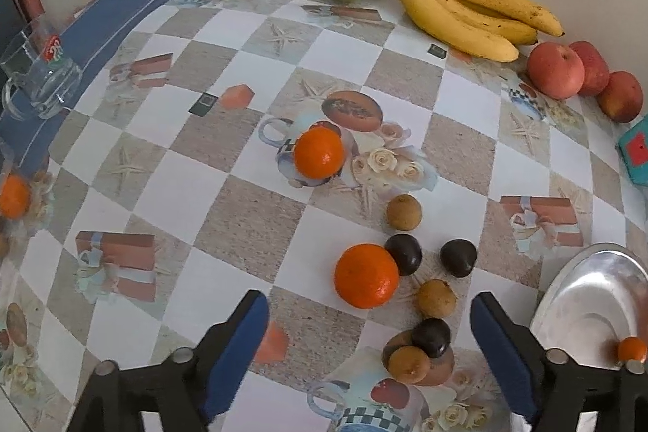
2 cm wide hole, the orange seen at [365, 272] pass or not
nope
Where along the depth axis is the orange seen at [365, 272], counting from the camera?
roughly 0.171 m
